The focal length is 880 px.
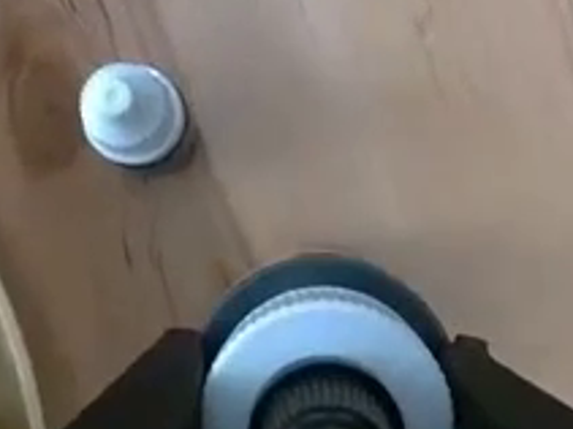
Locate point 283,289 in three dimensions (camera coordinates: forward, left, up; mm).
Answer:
(103, 0, -9)

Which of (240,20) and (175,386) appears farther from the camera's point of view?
(240,20)

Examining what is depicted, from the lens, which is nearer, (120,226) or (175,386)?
(175,386)

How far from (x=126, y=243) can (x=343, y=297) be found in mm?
101

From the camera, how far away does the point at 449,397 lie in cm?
9.5

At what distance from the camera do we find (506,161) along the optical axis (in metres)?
0.191

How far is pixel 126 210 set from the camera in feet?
0.619

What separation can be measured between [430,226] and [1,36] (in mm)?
101

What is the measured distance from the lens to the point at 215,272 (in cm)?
18.8

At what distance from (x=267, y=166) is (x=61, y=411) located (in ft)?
0.225

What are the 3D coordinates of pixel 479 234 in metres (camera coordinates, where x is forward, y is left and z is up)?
(0.190, -0.041, -0.004)

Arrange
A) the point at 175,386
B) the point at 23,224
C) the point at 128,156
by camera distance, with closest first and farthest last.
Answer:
the point at 175,386 → the point at 128,156 → the point at 23,224

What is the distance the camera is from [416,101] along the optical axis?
0.191 m

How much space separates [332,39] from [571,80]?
0.052m

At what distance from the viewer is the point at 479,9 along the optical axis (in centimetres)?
19.3

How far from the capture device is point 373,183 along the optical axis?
19.0cm

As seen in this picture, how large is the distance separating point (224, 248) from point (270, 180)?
0.058 ft

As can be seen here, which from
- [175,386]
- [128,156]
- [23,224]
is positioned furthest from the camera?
[23,224]

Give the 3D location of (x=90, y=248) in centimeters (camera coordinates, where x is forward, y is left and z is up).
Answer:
(18.8, 4.2, -0.7)

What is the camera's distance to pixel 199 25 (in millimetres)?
191

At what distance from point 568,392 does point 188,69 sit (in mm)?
107

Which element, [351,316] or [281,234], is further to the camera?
[281,234]

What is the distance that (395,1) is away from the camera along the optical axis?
19.2cm
